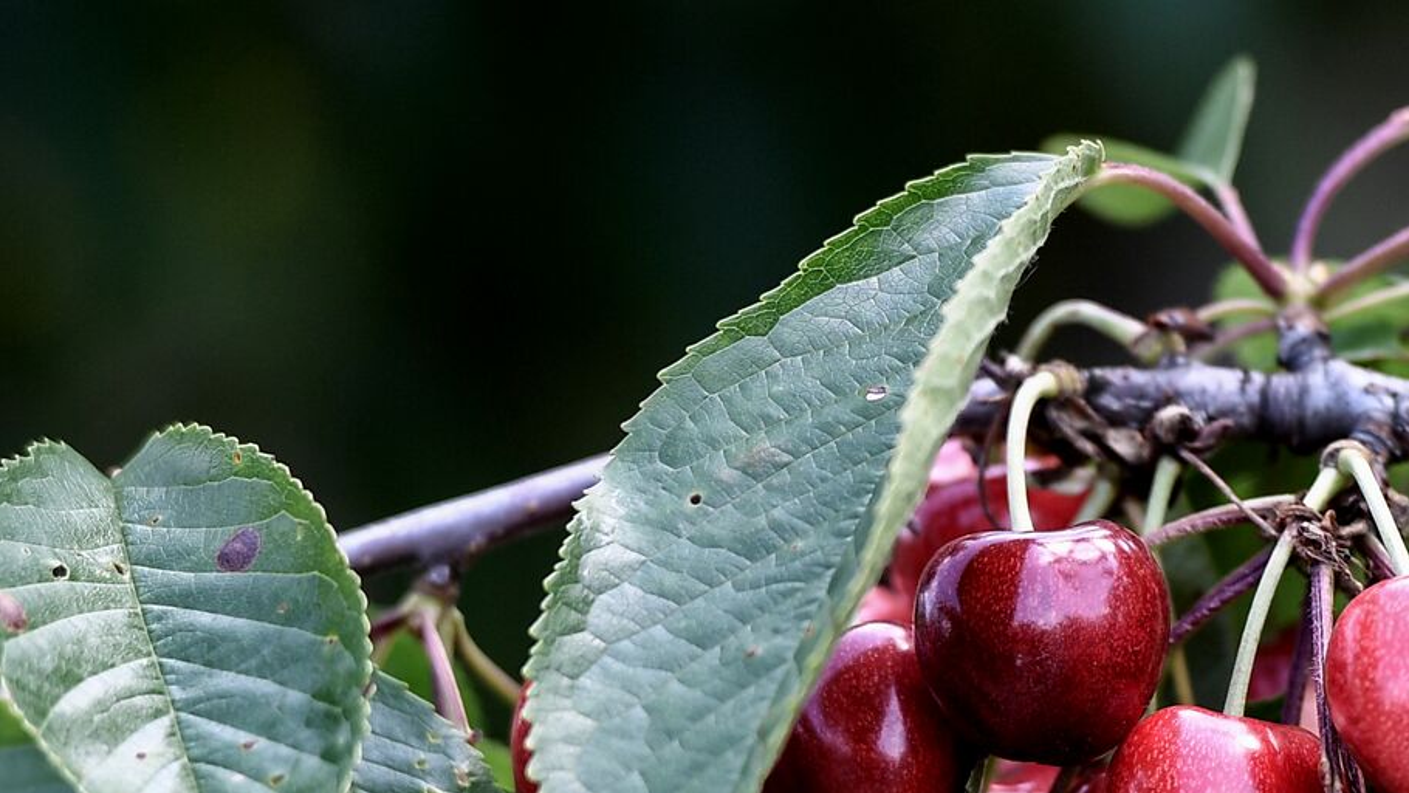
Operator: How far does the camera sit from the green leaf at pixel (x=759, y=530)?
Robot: About 24 cm from the camera.
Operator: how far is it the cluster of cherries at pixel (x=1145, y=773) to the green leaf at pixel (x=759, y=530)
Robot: Roughly 4 cm in a straight line.
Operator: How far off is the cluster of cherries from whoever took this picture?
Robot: Close to 24 cm.
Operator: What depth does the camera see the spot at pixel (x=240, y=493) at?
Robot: I'd estimate 25 cm.
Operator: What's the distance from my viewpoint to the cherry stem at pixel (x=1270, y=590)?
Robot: The camera is 26 cm from the cherry stem at pixel (x=1270, y=590).
